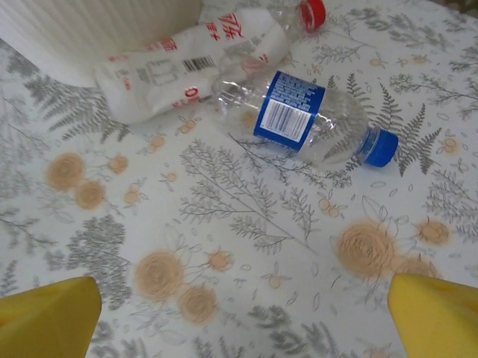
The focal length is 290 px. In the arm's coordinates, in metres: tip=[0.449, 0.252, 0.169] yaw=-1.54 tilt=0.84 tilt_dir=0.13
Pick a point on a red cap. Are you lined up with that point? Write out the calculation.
Red cap: pixel (316, 16)
Where the gripper would land, going straight down: (263, 295)
Error right in the picture ≈ 0.066 m
Error up in the picture ≈ 0.259 m
Picture right, in the arm's axes = (cos(yaw), sin(yaw)) = (cos(-1.54), sin(-1.54)) = (0.031, -1.000)
Picture up, in the arm's axes = (-sin(yaw), cos(yaw)) = (1.000, 0.031)
Move = error right · picture right + error up · picture up = 0.066 · (0.031, -1.000) + 0.259 · (1.000, 0.031) = (0.261, -0.058) m
Goal = tip + move = (0.449, 0.252) + (0.261, -0.058) = (0.710, 0.194) m
Distance to move = √(0.261² + (-0.058)²) = 0.267 m
Lined up (within 0.02 m)? 0.267 ≥ 0.02, so no
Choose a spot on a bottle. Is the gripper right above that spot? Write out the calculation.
Bottle: pixel (317, 121)
Where the gripper would land, going straight down: (263, 295)
Error right in the picture ≈ 0.049 m
Error up in the picture ≈ 0.123 m
Picture right, in the arm's axes = (cos(yaw), sin(yaw)) = (cos(-1.54), sin(-1.54)) = (0.031, -1.000)
Picture up, in the arm's axes = (-sin(yaw), cos(yaw)) = (1.000, 0.031)
Move = error right · picture right + error up · picture up = 0.049 · (0.031, -1.000) + 0.123 · (1.000, 0.031) = (0.125, -0.045) m
Goal = tip + move = (0.449, 0.252) + (0.125, -0.045) = (0.574, 0.207) m
Distance to move = √(0.125² + (-0.045)²) = 0.133 m
Lined up (within 0.02 m)? 0.133 ≥ 0.02, so no
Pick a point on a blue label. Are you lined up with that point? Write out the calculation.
Blue label: pixel (293, 101)
Where the gripper would land, going straight down: (263, 295)
Error right in the picture ≈ 0.031 m
Error up in the picture ≈ 0.135 m
Picture right, in the arm's axes = (cos(yaw), sin(yaw)) = (cos(-1.54), sin(-1.54)) = (0.031, -1.000)
Picture up, in the arm's axes = (-sin(yaw), cos(yaw)) = (1.000, 0.031)
Move = error right · picture right + error up · picture up = 0.031 · (0.031, -1.000) + 0.135 · (1.000, 0.031) = (0.136, -0.027) m
Goal = tip + move = (0.449, 0.252) + (0.136, -0.027) = (0.585, 0.225) m
Distance to move = √(0.136² + (-0.027)²) = 0.139 m
Lined up (within 0.02 m)? 0.139 ≥ 0.02, so no
